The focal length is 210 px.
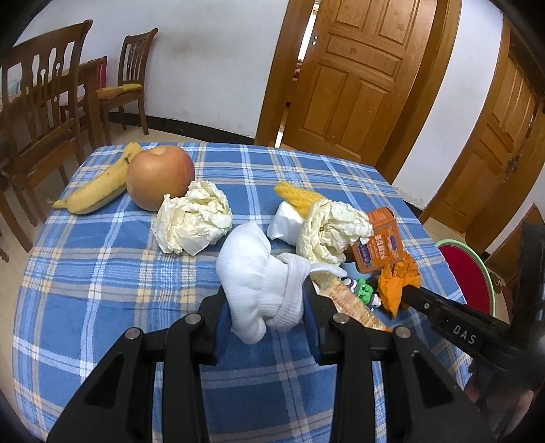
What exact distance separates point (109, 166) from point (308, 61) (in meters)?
1.537

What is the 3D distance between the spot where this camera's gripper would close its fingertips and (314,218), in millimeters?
54

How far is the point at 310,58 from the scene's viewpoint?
3.757 feet

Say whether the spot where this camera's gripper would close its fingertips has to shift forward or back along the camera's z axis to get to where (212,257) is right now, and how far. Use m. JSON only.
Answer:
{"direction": "forward", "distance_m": 0.046}

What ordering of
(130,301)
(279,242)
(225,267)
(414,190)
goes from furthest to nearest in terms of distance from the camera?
(414,190)
(279,242)
(130,301)
(225,267)

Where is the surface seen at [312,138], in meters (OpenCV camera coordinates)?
(0.335, -0.687, 1.525)

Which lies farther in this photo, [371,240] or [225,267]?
[371,240]

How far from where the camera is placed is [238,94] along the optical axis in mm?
1163

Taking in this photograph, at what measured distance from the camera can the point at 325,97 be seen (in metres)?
1.288

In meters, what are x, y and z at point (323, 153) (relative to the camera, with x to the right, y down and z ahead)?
(0.420, -0.572, 1.550)

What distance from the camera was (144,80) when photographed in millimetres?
1172

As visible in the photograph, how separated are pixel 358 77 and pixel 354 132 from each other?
42.1 centimetres

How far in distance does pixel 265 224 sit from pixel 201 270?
3.35 inches

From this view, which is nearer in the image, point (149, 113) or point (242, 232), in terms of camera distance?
point (242, 232)

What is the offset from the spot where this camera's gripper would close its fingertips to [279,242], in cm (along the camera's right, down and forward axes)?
(1.0, -1.9, 7.6)

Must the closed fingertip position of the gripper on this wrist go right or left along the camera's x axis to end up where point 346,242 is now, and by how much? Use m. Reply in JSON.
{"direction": "right", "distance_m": 0.054}

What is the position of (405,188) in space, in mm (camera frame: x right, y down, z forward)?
(936, -255, 1223)

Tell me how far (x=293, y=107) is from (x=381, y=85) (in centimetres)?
70.3

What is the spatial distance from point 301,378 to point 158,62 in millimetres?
1855

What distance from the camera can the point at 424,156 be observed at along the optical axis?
1.021 m

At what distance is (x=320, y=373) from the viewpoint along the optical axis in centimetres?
12.5

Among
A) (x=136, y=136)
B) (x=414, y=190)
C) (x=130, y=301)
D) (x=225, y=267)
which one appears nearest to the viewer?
(x=225, y=267)

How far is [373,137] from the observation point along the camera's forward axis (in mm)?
1280

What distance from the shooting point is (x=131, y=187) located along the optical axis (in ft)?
0.525

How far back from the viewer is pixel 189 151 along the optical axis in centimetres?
29.1

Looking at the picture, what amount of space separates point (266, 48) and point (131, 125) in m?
1.412
